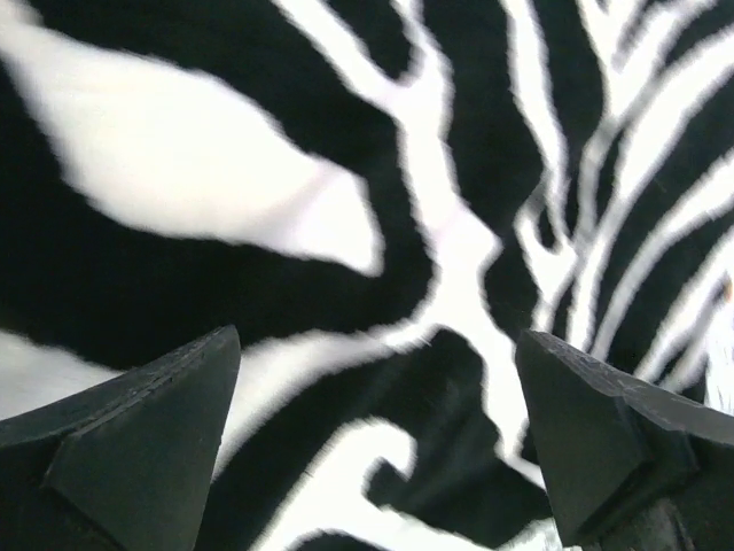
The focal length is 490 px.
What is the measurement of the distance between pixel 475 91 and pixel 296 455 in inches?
6.88

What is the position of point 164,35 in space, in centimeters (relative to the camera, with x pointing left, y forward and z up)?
(6.4, 15.7, 7.6)

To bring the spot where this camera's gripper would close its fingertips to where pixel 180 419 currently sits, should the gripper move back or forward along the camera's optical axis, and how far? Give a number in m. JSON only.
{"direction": "back", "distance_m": 0.041}

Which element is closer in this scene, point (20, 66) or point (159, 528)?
point (159, 528)

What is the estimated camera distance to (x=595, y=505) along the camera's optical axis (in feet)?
0.312

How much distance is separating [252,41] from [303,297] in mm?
92

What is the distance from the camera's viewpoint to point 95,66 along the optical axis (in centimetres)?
14.8

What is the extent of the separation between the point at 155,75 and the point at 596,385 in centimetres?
15.3

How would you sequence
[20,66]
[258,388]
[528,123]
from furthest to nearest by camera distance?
[528,123] > [258,388] > [20,66]

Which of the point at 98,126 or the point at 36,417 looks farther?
the point at 98,126

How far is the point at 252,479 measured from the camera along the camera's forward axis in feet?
0.593

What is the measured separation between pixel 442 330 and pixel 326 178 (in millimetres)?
84

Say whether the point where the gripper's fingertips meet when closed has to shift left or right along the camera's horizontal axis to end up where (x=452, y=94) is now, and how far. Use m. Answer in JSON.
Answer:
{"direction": "right", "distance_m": 0.036}

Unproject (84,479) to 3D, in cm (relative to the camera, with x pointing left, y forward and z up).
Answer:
(4.2, 7.5, -3.0)

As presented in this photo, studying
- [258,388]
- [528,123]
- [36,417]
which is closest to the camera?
[36,417]

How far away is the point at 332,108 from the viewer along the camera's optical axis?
19.1cm

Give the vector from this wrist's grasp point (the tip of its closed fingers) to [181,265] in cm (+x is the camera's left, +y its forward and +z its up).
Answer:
(6.3, 1.6, 2.1)

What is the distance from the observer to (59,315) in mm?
150

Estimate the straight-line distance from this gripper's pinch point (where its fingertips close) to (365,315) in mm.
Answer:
52

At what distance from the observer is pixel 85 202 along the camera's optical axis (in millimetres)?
149

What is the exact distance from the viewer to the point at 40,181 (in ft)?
0.467

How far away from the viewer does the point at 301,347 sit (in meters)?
0.189

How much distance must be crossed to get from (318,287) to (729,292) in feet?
2.120

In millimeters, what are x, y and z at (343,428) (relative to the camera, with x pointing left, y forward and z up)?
(10, 200, -61)

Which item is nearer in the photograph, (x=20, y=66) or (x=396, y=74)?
(x=20, y=66)

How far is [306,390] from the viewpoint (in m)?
0.190

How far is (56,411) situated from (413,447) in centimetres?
16.1
